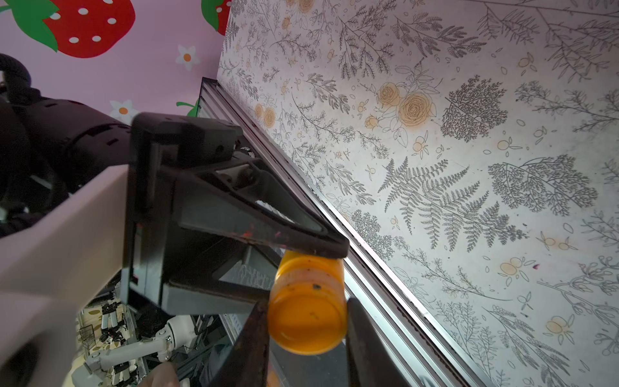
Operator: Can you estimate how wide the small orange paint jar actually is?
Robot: Approximately 2.8 cm.
